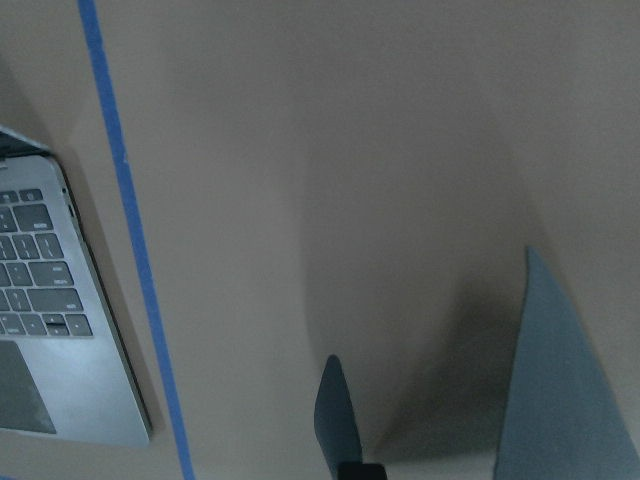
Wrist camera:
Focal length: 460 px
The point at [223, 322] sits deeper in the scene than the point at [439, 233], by 5.8 centimeters.
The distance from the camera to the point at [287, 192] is 24.3 centimeters.
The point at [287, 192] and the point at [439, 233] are 8.1 centimeters apart.
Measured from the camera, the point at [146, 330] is 30.7 centimeters away.
